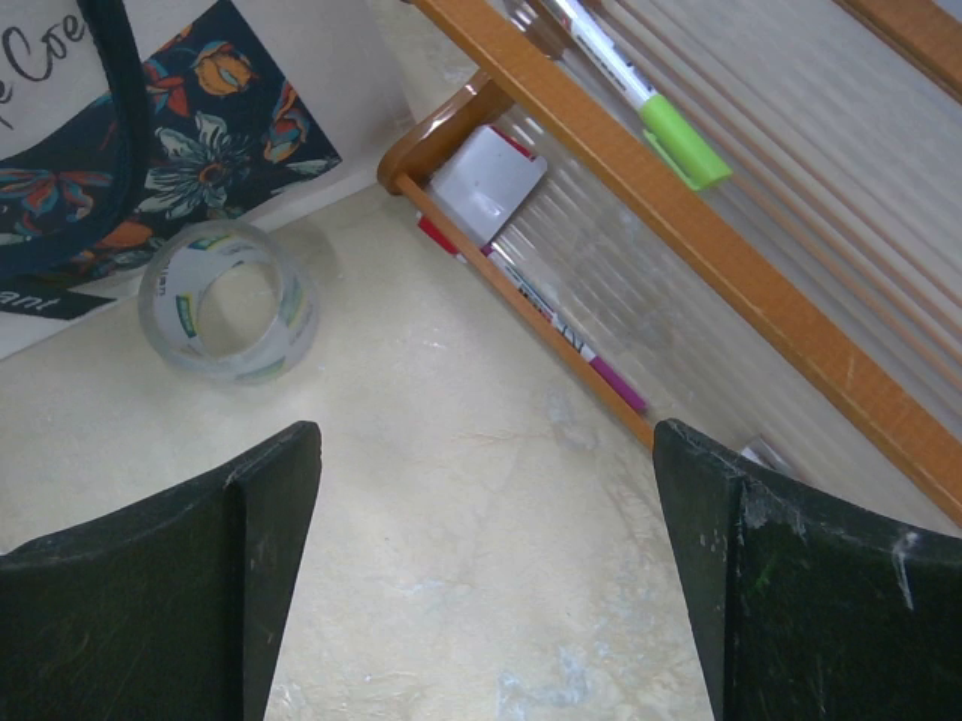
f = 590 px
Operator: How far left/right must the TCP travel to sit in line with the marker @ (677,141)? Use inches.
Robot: 2.8 inches right.
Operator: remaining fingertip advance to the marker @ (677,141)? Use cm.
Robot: 12.3 centimeters.
